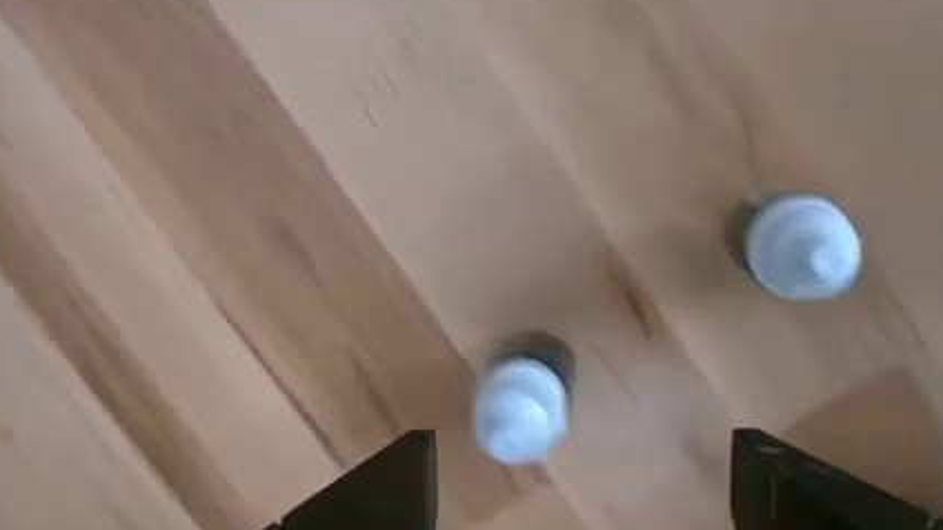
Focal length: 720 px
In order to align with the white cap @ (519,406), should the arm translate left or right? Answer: Left.
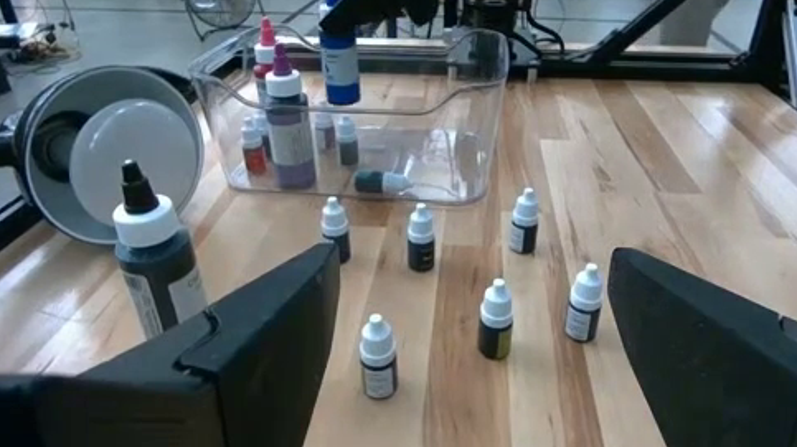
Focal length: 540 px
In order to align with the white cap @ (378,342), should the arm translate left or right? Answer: Left.
